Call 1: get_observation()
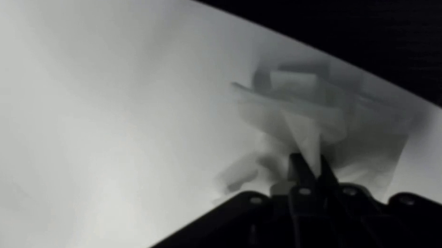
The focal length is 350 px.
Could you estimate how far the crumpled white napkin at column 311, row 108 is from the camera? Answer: 6.4 in
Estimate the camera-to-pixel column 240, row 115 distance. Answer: 6.7 in
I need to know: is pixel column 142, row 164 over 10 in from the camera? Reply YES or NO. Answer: NO
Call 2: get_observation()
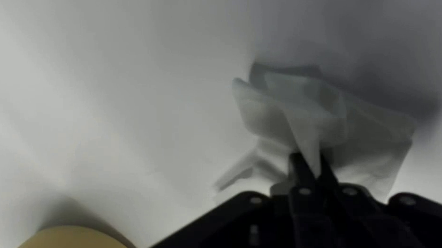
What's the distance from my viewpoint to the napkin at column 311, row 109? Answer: 6.2 in
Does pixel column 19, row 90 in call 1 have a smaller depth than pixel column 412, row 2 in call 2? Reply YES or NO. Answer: NO
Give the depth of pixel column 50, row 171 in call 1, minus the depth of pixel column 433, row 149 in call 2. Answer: 1.4 in
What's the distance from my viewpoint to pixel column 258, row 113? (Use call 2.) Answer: 6.5 in
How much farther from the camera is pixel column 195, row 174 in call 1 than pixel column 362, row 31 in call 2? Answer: 1.4 in
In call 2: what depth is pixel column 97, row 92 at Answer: 7.2 in
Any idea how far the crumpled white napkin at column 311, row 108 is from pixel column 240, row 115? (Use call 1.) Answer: 1.4 in
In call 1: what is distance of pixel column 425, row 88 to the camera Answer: 6.7 in
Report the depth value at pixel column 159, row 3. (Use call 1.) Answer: 6.6 in
